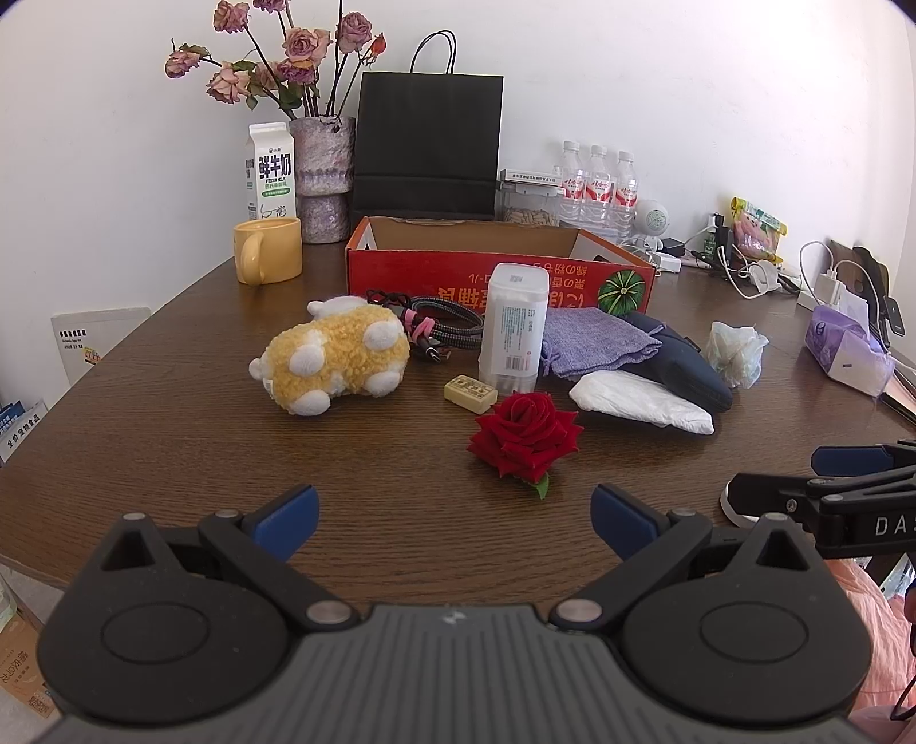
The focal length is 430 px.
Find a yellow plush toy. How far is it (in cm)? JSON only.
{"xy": [354, 347], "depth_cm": 26.5}
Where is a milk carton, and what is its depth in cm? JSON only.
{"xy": [268, 153], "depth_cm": 58.6}
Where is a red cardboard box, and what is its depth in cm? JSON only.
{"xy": [446, 259], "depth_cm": 39.2}
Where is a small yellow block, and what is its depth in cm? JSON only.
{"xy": [465, 391], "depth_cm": 28.7}
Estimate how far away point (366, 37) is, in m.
0.501
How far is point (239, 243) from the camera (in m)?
0.483
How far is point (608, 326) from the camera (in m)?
0.376
